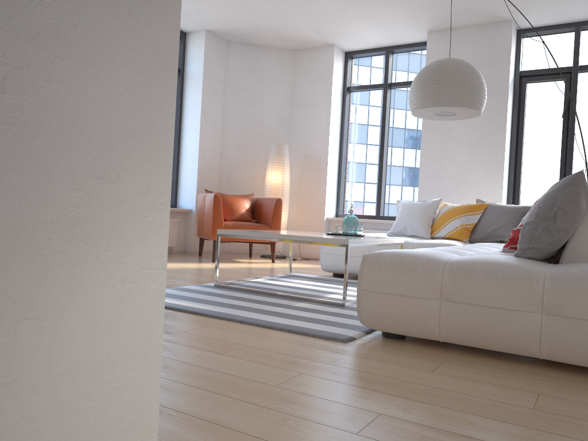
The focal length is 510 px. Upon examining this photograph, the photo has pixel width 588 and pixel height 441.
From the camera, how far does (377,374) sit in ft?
6.23

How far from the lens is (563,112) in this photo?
19.4ft

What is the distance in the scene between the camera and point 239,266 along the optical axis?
559 centimetres

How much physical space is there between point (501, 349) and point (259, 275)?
9.46ft

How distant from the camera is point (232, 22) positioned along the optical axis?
254 inches

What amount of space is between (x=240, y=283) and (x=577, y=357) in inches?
102

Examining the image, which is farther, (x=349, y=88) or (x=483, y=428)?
(x=349, y=88)

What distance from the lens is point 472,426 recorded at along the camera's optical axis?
1454 mm

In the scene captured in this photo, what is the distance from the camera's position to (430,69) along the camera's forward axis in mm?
3902

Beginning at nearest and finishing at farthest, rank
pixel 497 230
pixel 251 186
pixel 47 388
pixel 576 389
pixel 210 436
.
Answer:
pixel 47 388 → pixel 210 436 → pixel 576 389 → pixel 497 230 → pixel 251 186

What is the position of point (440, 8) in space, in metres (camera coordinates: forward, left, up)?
(5.72, -1.65, 2.38)

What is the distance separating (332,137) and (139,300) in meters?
6.58

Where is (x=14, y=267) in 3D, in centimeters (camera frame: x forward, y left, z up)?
(59, 33, -6)

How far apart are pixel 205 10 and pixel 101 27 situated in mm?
5973

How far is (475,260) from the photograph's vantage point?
2.28 metres

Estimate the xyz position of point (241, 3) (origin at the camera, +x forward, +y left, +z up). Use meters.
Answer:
(5.87, 0.61, 2.50)

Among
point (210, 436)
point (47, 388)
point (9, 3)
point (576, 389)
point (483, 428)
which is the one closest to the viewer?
point (9, 3)

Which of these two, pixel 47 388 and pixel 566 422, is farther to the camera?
pixel 566 422

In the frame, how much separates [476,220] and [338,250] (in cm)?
137

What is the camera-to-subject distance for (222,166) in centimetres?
719

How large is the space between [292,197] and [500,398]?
5777 mm

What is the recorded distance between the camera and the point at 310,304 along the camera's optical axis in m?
3.28

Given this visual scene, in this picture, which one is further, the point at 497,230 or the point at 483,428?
the point at 497,230
